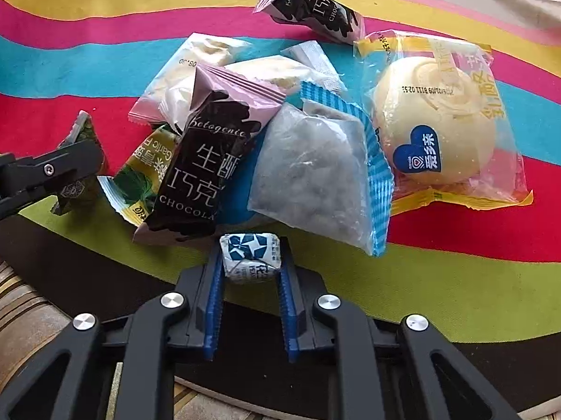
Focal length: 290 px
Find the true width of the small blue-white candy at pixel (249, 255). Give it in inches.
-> 0.8 inches
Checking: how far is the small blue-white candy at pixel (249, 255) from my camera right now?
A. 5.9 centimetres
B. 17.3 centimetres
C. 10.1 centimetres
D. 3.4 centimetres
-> C
